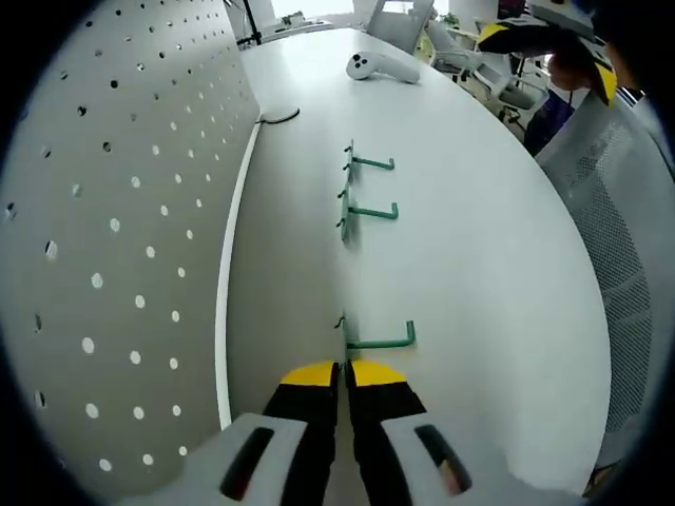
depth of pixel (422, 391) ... 11.0cm
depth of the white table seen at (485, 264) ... 13.9cm
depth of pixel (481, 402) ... 9.9cm
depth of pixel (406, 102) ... 24.8cm
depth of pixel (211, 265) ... 13.9cm
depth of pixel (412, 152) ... 19.6cm
